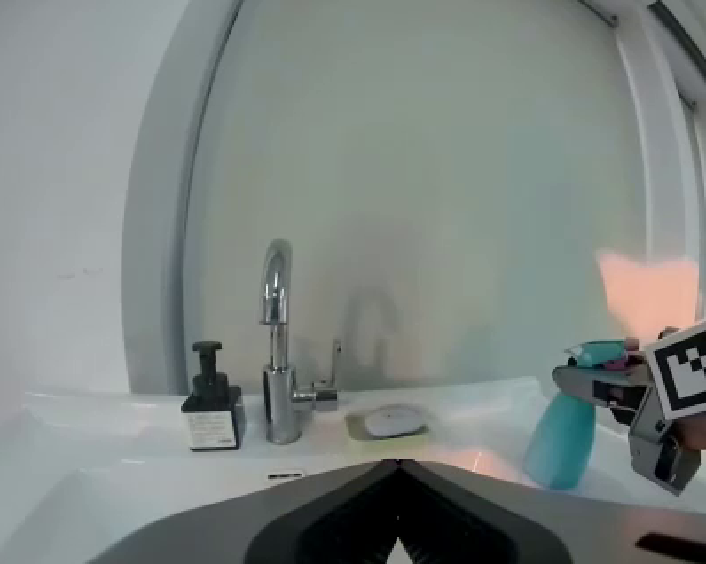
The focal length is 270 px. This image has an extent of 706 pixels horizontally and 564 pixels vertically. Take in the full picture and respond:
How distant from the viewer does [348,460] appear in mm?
303

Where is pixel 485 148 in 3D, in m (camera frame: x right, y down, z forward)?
(0.322, -0.352, 0.608)

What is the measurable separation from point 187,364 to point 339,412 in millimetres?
354

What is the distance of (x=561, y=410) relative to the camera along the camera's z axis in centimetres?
23.2

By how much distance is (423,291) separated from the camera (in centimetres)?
57.7

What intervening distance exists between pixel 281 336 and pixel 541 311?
2.204 ft

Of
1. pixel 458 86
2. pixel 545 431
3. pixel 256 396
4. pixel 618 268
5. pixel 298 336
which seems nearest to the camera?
pixel 545 431

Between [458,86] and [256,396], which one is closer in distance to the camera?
[256,396]

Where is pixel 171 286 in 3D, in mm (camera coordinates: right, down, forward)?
(-369, 0, 507)

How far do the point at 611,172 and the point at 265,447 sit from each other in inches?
49.79

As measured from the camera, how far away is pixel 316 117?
55.7 centimetres

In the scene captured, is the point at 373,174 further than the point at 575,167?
No

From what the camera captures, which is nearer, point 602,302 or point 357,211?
point 357,211

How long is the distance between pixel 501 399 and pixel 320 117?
2.311 feet

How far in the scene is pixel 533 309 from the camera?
2.024 feet

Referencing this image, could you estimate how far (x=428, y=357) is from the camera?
22.61 inches

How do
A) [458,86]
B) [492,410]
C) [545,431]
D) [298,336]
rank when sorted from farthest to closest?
[458,86]
[298,336]
[492,410]
[545,431]

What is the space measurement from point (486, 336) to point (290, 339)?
463mm

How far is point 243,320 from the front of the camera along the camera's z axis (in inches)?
20.78

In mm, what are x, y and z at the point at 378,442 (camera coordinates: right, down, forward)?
(30, 215, 318)

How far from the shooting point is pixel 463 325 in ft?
1.929

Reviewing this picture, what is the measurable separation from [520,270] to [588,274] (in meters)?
0.297

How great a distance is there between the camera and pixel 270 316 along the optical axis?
0.716 ft
